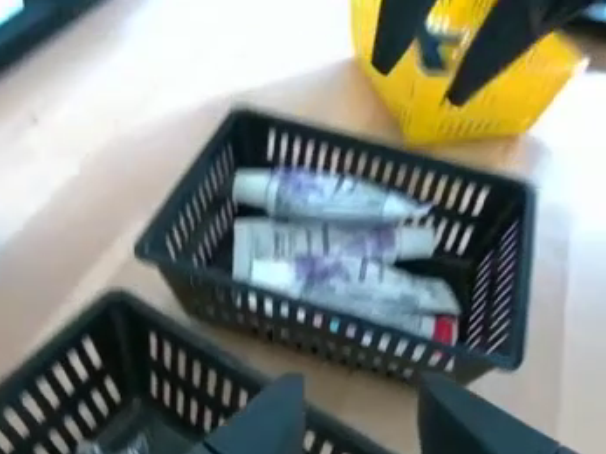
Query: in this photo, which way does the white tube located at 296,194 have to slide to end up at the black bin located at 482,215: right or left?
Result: right
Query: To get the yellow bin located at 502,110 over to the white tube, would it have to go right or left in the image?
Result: left
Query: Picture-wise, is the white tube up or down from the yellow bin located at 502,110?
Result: down
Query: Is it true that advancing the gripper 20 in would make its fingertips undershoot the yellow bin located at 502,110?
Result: no
